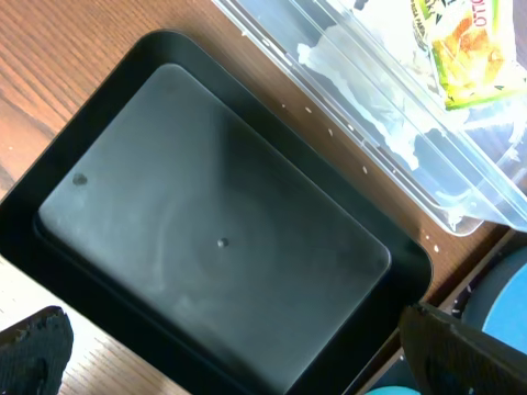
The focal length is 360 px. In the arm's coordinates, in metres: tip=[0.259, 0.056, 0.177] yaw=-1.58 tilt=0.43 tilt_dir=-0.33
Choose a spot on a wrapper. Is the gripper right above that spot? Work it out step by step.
Wrapper: pixel (468, 44)
Going straight down, the gripper lands at: (198, 229)
Error right in the picture ~ 0.183 m
Error up in the picture ~ 0.133 m
Picture right, in the arm's axes = (cos(yaw), sin(yaw)) = (cos(-1.58), sin(-1.58)) = (-0.009, -1.000)
Picture up, in the arm's axes = (-sin(yaw), cos(yaw)) = (1.000, -0.009)
Move = error right * picture right + error up * picture up = 0.183 * (-0.009, -1.000) + 0.133 * (1.000, -0.009) = (0.131, -0.184) m
Goal = tip + move = (0.259, 0.056) + (0.131, -0.184) = (0.390, -0.128) m
Distance to move = sqrt(0.131**2 + (-0.184)**2) = 0.226 m
Lined up (within 0.02 m)? 0.226 >= 0.02, so no
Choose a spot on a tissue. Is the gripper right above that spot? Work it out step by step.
Tissue: pixel (361, 76)
Going straight down, the gripper lands at: (198, 229)
Error right in the picture ~ 0.099 m
Error up in the picture ~ 0.104 m
Picture right, in the arm's axes = (cos(yaw), sin(yaw)) = (cos(-1.58), sin(-1.58)) = (-0.009, -1.000)
Picture up, in the arm's axes = (-sin(yaw), cos(yaw)) = (1.000, -0.009)
Move = error right * picture right + error up * picture up = 0.099 * (-0.009, -1.000) + 0.104 * (1.000, -0.009) = (0.103, -0.100) m
Goal = tip + move = (0.259, 0.056) + (0.103, -0.100) = (0.362, -0.044) m
Distance to move = sqrt(0.103**2 + (-0.100)**2) = 0.144 m
Lined up (within 0.02 m)? 0.144 >= 0.02, so no
